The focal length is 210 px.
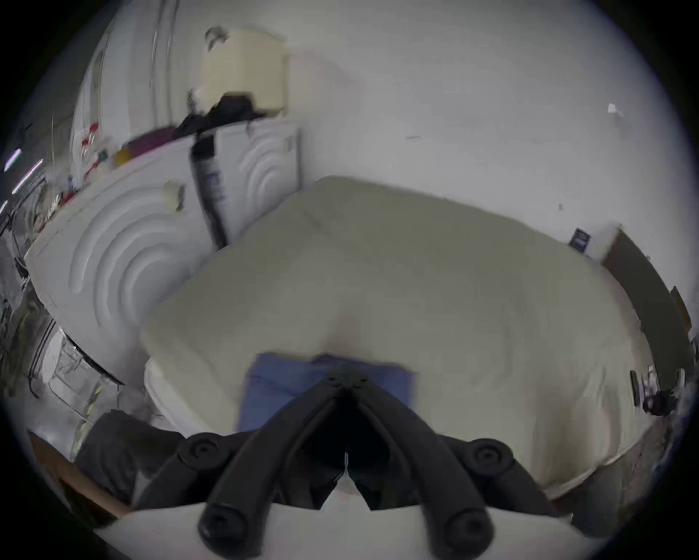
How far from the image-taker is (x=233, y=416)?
241mm

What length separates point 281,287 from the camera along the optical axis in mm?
458

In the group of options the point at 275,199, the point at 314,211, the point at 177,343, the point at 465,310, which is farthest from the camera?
the point at 275,199

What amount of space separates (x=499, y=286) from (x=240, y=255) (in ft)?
2.45

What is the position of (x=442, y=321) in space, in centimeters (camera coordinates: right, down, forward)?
(19.3, 8.6, 40.0)

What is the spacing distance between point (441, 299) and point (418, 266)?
0.12 metres

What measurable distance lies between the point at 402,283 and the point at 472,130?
93.8 cm

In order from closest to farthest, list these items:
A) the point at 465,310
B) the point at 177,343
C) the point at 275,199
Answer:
the point at 177,343, the point at 465,310, the point at 275,199

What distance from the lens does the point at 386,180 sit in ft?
3.47

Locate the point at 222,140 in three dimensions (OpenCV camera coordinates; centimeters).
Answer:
(-43.5, -48.0, 51.1)

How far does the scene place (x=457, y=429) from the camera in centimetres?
24.0

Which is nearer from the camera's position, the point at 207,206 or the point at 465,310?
the point at 465,310

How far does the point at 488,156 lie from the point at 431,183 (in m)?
0.36

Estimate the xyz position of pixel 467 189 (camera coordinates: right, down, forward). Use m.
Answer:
(0.641, -0.502, 0.942)

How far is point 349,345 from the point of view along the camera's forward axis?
1.173 feet

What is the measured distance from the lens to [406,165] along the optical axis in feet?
3.18

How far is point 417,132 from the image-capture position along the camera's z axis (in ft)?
2.75

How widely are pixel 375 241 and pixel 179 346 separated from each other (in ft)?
1.90

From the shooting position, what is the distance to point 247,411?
0.820 ft

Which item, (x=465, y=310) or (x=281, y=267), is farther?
(x=281, y=267)

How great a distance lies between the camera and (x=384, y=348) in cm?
35.6

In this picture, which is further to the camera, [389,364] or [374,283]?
[374,283]

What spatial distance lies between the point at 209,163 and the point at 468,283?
0.86 metres
